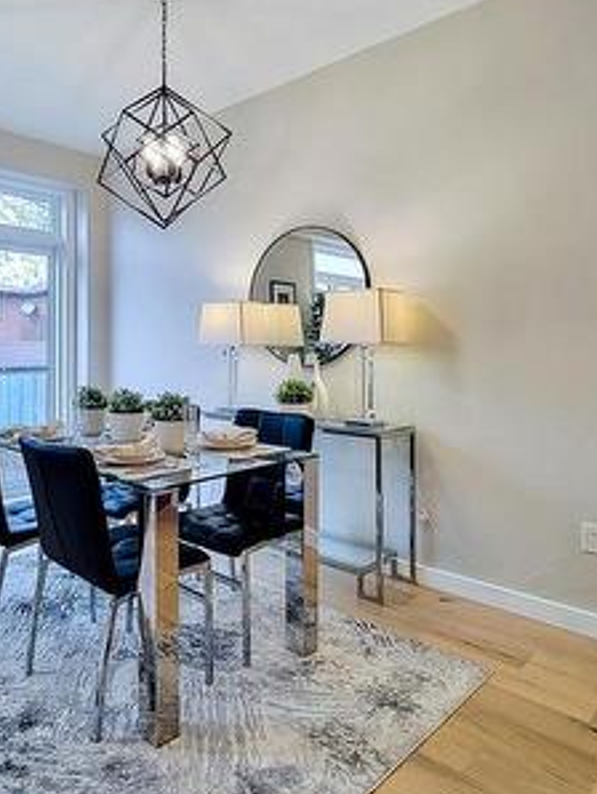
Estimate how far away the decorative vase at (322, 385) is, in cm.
346.9
